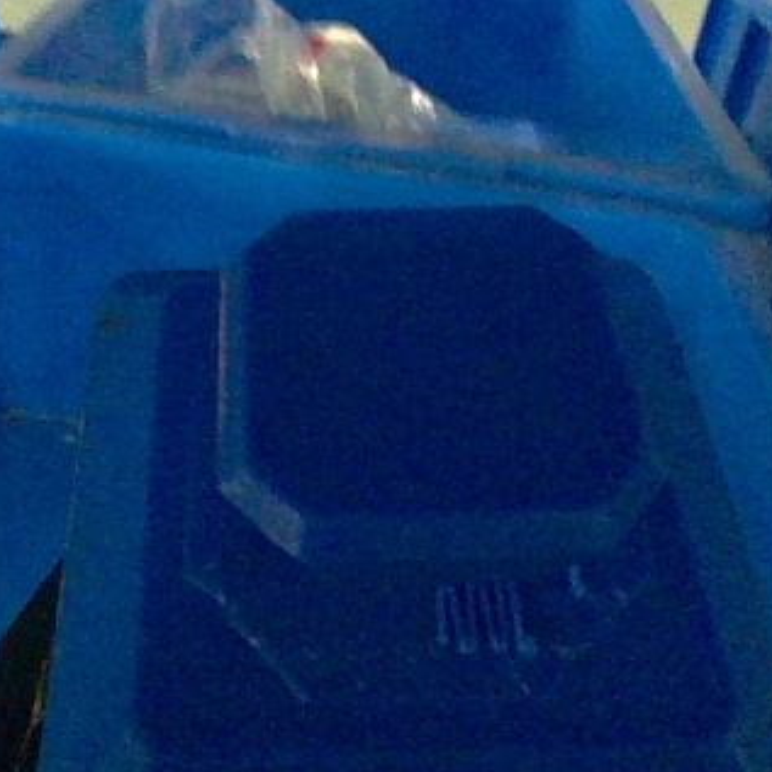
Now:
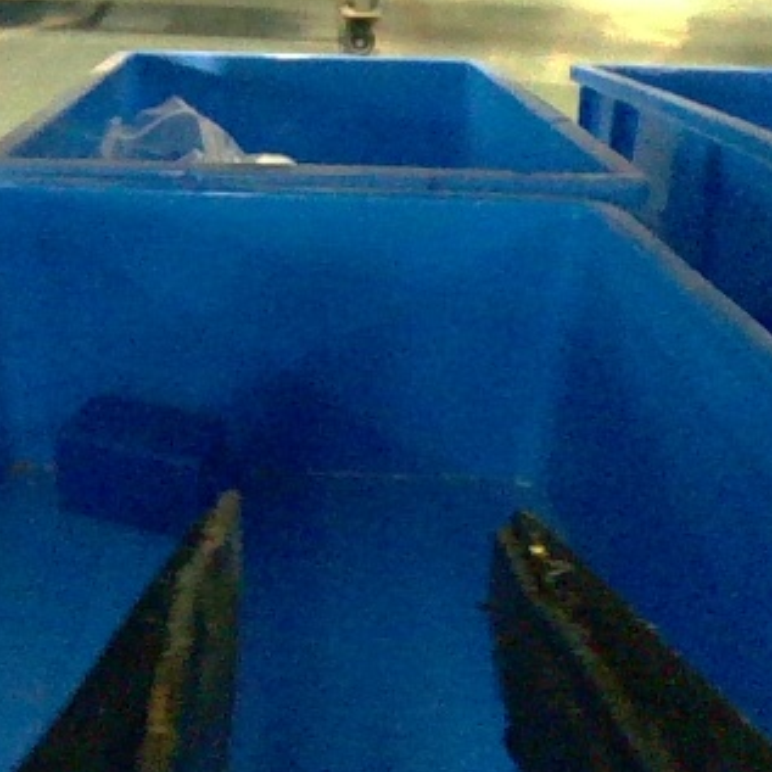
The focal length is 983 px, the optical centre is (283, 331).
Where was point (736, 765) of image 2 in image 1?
on the gripper
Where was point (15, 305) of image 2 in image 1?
[12, 254]
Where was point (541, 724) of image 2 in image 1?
on the gripper
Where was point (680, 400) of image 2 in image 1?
[752, 549]
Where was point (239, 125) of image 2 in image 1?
out of view
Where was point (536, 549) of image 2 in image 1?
on the gripper
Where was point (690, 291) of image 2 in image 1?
out of view
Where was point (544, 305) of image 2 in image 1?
hidden
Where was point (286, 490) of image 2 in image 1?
hidden
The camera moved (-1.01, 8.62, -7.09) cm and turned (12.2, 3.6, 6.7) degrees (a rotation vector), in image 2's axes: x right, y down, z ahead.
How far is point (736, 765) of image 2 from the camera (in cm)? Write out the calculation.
In image 1: it moves with the camera, so can't triangulate
Estimated depth ≈ 6.6 cm
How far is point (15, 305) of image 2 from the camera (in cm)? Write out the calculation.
In image 1: (12, 254)
Lens distortion: small
Without the rotation = (12, 254) rotated by (-12.2, -3.6, -6.7) degrees = (-54, 501)
Parallax in y = 501 − 305 = 196 px
Pixels from centre = 501 − 331 = 170 px
Depth = (focal length × move down − pixels from centre × move ahead) ÷ parallax = (983 × 8.62 − 170 × (-7.09)) ÷ 196 = (8473.46 − (-1205.3)) ÷ 196 = 9678.76 ÷ 196 = 49.4 cm
